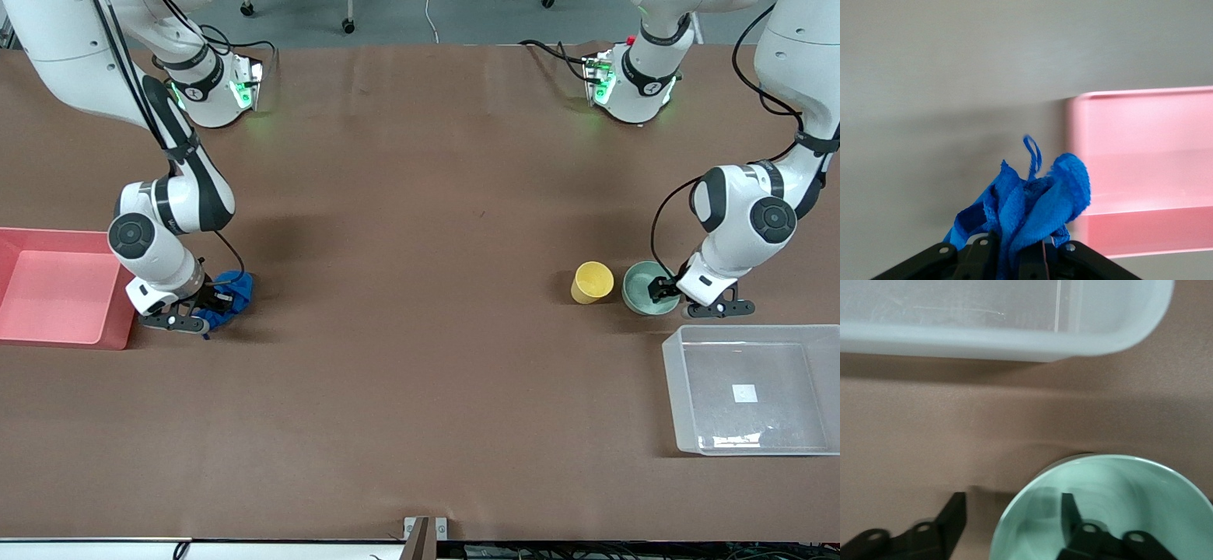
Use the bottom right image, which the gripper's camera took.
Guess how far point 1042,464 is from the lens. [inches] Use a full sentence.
From the lens, point 1042,464 is about 6.3 inches away.
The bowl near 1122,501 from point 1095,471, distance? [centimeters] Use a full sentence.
Measured in 3D, the distance from the bowl near 1122,501 to point 1095,471 is 2.8 centimeters.
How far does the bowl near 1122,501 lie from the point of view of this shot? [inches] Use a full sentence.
The camera sees the bowl near 1122,501 at a depth of 6.4 inches.
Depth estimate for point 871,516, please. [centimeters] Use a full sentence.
The distance between the lens and point 871,516 is 16.7 centimeters.
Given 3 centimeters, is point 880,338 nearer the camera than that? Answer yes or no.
No.
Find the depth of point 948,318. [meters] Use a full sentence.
Along the camera's viewing axis, point 948,318 is 0.151 meters out.
